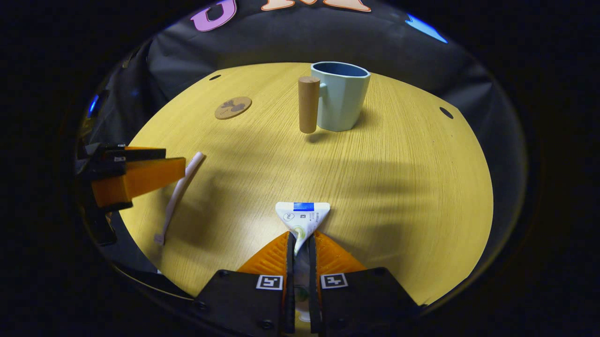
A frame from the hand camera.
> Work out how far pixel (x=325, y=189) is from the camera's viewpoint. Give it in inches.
6.3
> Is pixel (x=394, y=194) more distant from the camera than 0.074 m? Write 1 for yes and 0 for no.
1
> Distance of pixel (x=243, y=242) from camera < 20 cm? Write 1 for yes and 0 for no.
1
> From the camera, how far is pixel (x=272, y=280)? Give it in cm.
6.2
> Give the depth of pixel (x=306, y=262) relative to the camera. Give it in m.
0.104
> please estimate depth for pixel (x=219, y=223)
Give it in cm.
14.3
